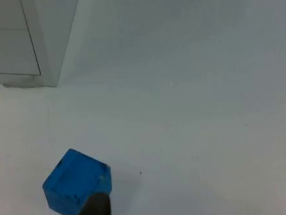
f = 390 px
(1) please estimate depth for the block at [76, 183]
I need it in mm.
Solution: 377 millimetres
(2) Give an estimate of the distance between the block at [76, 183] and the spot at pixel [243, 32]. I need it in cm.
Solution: 36.0 centimetres
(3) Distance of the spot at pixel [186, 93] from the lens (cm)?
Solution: 51.9 centimetres
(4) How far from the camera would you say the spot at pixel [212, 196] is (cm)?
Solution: 42.4 centimetres
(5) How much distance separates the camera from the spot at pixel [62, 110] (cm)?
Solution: 49.9 centimetres
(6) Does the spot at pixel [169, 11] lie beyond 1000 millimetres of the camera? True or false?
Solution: false
